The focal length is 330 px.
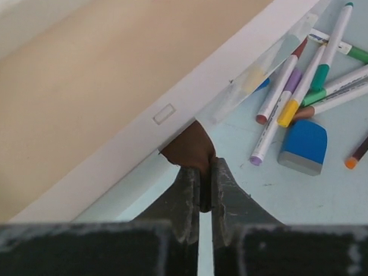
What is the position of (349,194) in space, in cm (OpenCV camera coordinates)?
(18.1, 6.2, 34.2)

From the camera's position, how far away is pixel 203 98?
0.115 metres

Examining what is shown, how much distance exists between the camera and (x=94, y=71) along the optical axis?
194 millimetres

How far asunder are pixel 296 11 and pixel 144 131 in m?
0.076

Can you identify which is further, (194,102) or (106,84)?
(106,84)

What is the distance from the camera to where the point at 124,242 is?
35mm

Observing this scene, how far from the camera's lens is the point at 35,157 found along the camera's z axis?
18.4 cm

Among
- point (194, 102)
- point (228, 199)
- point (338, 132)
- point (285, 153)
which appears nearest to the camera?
point (228, 199)

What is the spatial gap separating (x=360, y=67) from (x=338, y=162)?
120mm

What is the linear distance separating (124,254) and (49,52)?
181 mm

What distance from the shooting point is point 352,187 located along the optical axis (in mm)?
344

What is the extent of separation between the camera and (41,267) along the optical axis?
34mm

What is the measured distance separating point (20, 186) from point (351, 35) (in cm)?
39.1

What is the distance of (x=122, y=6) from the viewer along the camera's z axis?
7.85 inches

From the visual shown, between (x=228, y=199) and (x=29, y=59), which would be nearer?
(x=228, y=199)

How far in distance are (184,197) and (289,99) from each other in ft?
0.946

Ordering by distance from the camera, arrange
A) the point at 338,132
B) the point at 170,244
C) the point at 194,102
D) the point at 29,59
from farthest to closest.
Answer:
1. the point at 338,132
2. the point at 29,59
3. the point at 194,102
4. the point at 170,244

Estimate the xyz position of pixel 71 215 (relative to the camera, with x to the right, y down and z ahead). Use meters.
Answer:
(-0.035, 0.024, 0.105)

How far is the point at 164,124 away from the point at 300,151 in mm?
253

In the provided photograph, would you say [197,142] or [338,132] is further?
[338,132]

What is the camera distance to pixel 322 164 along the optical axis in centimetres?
32.9

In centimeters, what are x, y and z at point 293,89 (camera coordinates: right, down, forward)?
(12.4, -5.5, 35.8)

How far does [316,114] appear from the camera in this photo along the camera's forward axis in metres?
0.361
